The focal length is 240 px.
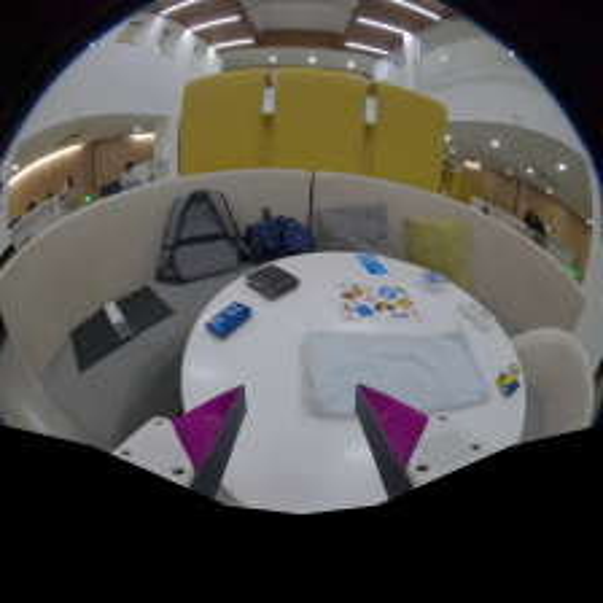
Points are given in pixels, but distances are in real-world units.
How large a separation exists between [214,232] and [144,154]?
7312 mm

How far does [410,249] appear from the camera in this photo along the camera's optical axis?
1.267 metres

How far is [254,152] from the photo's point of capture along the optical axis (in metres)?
1.211

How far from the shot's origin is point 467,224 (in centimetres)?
108.2

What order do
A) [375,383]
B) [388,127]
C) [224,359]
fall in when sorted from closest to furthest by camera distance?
[375,383] < [224,359] < [388,127]

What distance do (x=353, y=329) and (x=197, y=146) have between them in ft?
4.659

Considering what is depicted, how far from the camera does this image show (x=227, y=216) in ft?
3.560

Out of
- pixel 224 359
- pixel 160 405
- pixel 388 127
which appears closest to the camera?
pixel 224 359

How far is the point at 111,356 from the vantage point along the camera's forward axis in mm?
597

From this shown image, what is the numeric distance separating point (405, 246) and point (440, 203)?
36.5cm

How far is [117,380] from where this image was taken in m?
0.536

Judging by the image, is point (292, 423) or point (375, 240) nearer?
point (292, 423)

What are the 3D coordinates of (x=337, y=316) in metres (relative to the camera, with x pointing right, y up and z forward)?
(0.081, -0.035, 0.527)

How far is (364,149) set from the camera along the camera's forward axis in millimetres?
1247

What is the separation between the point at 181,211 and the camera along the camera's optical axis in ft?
3.290

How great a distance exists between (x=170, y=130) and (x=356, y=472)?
8.000m

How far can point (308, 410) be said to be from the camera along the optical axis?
0.336 metres

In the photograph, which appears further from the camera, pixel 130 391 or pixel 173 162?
pixel 173 162

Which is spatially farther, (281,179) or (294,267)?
(281,179)

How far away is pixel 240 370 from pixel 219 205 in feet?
3.132

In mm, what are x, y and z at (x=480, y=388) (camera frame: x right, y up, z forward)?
(354, -175, 338)

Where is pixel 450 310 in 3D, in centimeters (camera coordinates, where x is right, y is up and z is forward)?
(41.8, -2.9, 56.5)

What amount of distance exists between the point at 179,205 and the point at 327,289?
89.9cm
